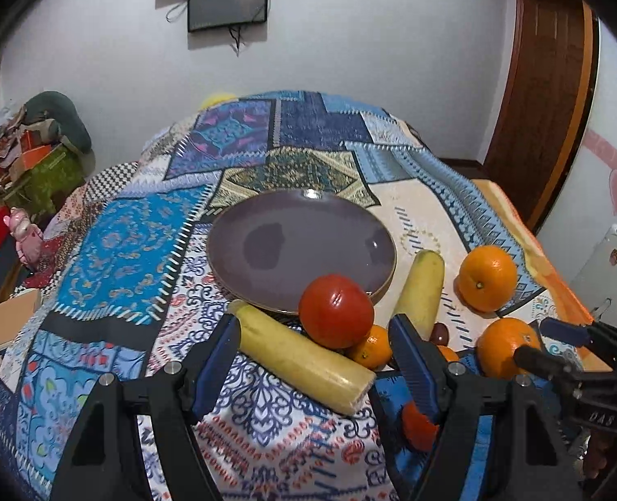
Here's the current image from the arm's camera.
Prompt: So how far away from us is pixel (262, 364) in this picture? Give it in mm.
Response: Looks like 155 millimetres.

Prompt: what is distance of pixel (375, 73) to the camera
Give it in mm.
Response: The depth is 1194 millimetres.

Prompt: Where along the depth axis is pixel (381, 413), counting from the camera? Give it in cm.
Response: I'd say 13.7 centimetres.

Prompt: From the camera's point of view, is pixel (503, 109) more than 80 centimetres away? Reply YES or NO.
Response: YES

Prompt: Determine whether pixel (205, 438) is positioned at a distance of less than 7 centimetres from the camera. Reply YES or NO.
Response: NO

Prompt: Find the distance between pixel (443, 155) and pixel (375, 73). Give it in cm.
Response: approx 95.1 centimetres

